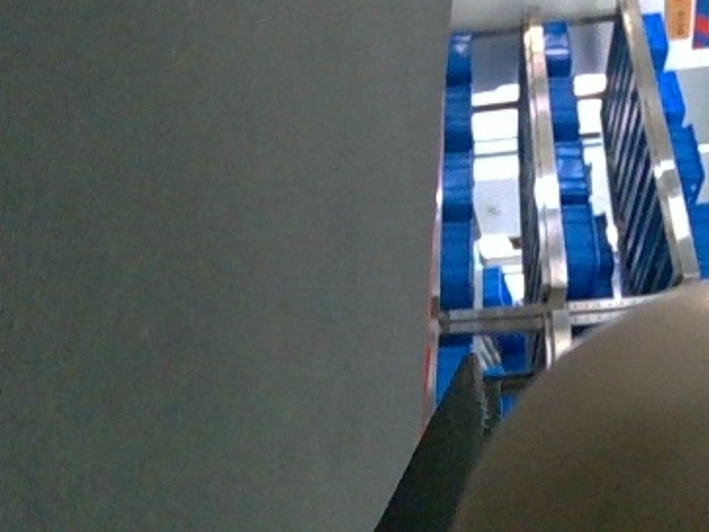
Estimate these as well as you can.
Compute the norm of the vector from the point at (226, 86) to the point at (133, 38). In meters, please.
0.086 m
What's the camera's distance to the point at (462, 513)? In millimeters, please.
84 mm
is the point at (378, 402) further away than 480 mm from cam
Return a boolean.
true
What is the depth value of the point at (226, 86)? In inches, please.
15.9 in
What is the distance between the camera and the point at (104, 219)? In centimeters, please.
29.4 cm
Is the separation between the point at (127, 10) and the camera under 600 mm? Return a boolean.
true
